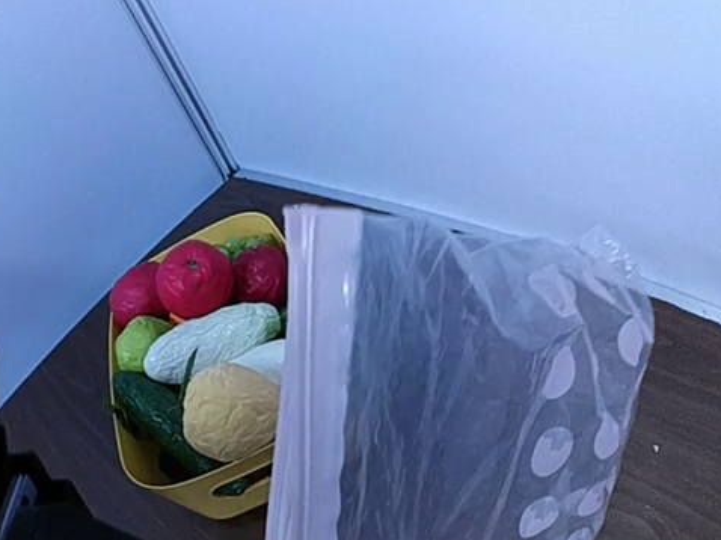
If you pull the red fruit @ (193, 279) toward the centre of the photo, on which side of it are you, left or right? right
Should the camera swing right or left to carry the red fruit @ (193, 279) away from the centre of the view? right
